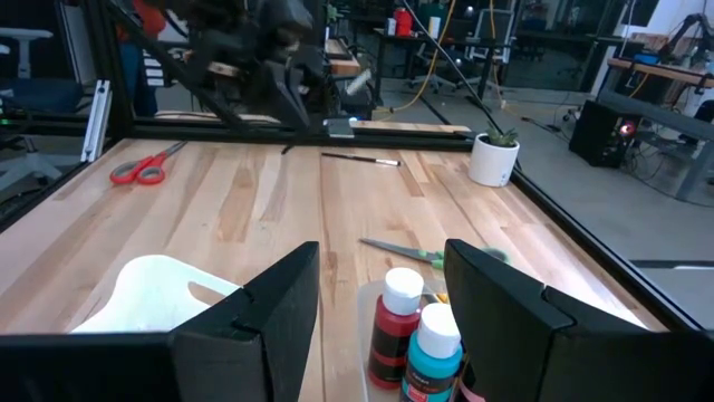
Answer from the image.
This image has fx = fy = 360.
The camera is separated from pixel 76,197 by 19 inches.
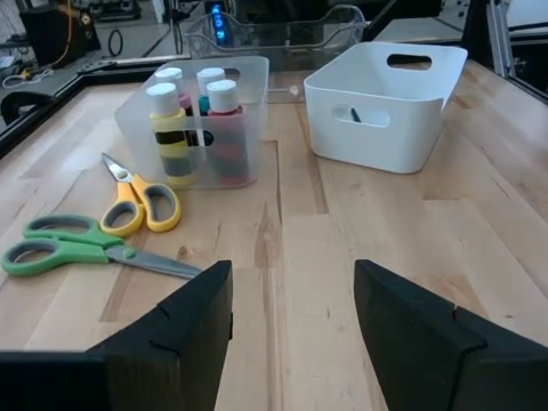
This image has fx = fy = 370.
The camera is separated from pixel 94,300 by 11 inches.
